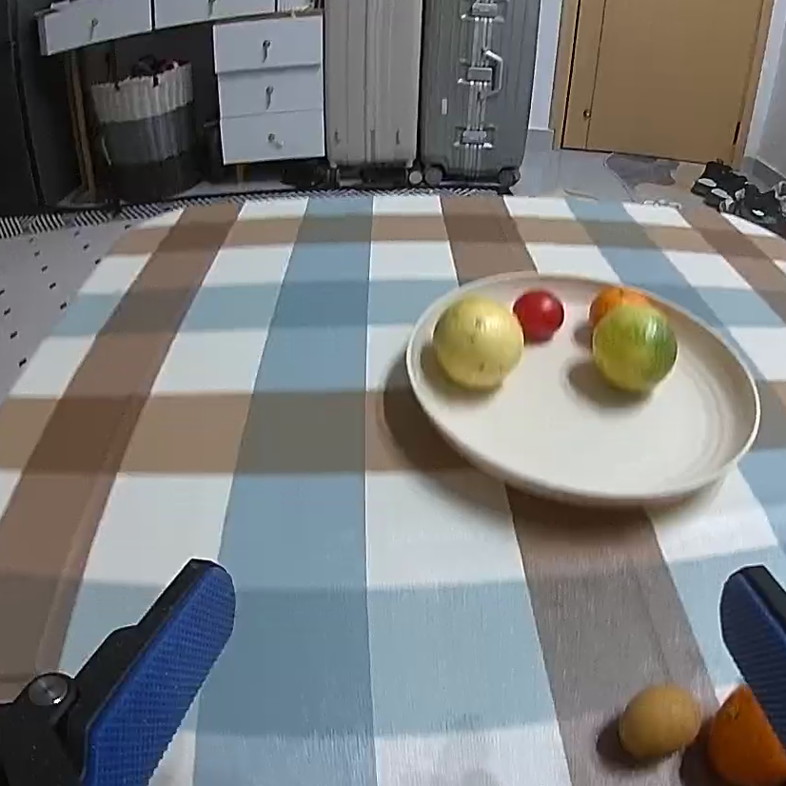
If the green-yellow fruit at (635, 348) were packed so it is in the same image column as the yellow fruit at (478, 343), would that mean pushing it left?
yes
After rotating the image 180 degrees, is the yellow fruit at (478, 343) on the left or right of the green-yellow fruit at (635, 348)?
right
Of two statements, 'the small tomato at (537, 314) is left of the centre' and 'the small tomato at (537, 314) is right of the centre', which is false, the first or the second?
the first
